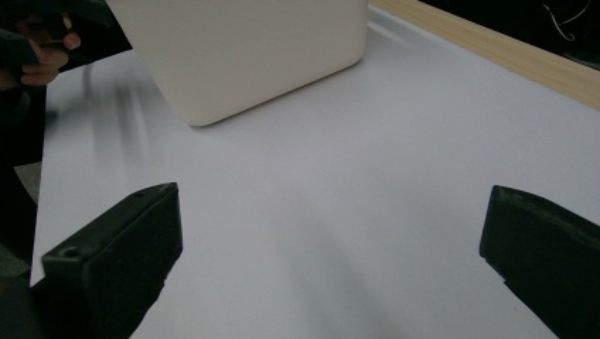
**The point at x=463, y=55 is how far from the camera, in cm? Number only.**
36.6

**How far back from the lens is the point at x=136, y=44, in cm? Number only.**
26.0

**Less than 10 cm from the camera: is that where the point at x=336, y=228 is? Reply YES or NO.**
NO

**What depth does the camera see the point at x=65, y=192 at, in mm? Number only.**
311

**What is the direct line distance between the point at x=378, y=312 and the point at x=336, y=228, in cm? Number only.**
6.7

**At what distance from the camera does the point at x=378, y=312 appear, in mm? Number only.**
195

